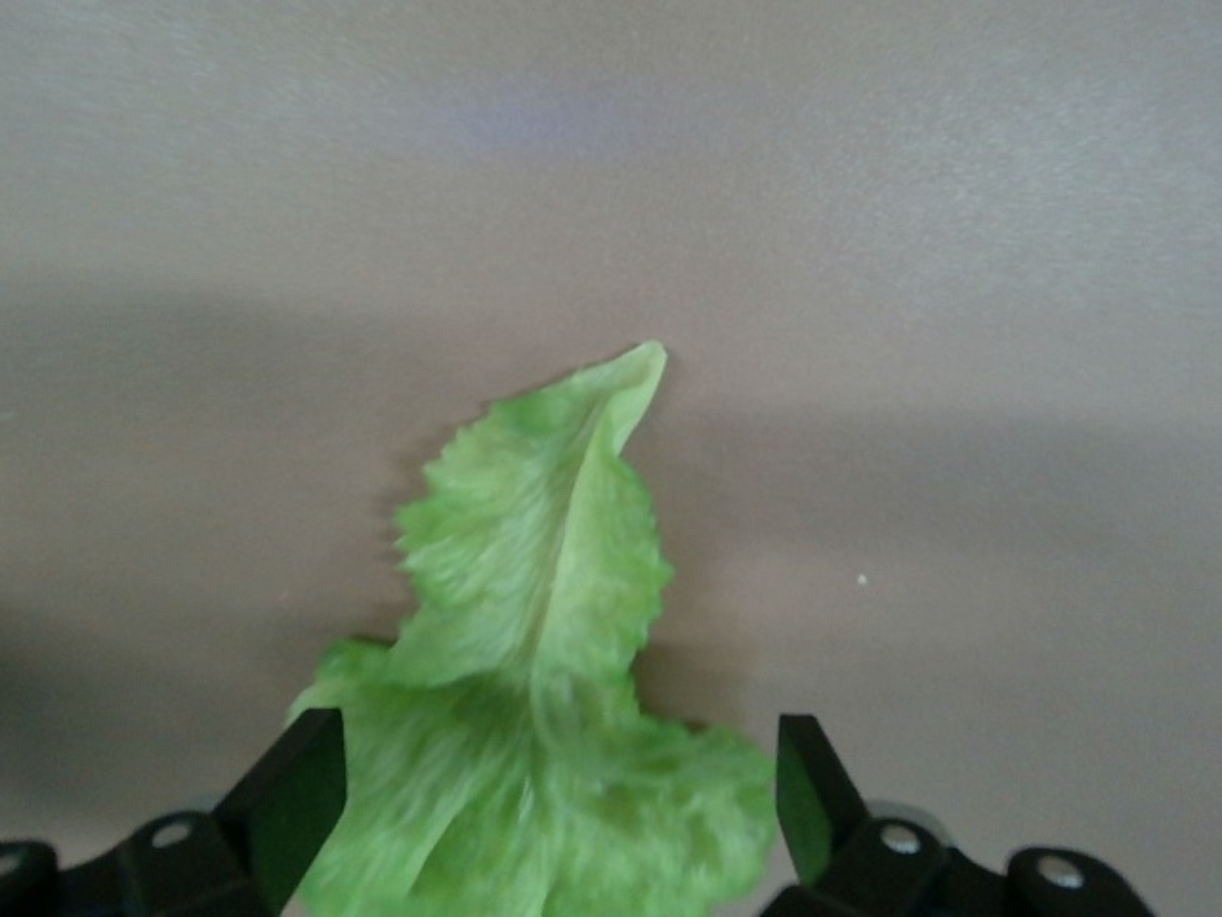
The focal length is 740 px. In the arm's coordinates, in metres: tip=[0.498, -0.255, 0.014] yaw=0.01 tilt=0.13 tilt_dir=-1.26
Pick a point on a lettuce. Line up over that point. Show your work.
Lettuce: at (516, 788)
Where the gripper would land: (566, 727)
Offset right in the image ≈ -0.012 m
Offset up in the image ≈ -0.022 m
Image right, in the arm's axes = (cos(yaw), sin(yaw)) = (cos(0.01), sin(0.01)) = (1.000, 0.010)
Image up, in the arm's axes = (-sin(yaw), cos(yaw)) = (-0.010, 1.000)
Move = offset right · image right + offset up · image up = -0.012 · (1.000, 0.010) + (-0.022) · (-0.010, 1.000) = (-0.012, -0.022) m
New position = tip + move = (0.498, -0.255) + (-0.012, -0.022) = (0.486, -0.277) m
Distance to move = √((-0.012)² + (-0.022)²) = 0.025 m
Already lined up (within 0.02 m)? 0.025 ≥ 0.02, so no
